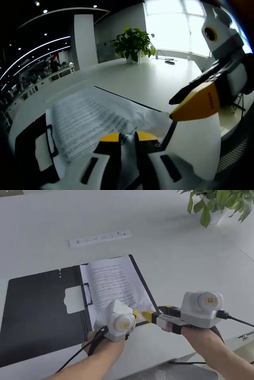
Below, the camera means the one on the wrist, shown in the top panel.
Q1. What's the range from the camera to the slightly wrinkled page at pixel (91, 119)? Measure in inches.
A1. 6.0 in

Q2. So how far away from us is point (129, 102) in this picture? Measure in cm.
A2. 18.7 cm

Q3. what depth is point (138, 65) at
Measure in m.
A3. 0.617 m

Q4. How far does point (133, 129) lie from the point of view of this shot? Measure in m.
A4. 0.124 m

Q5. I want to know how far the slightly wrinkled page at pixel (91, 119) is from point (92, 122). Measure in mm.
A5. 10 mm

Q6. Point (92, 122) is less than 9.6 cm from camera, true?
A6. no

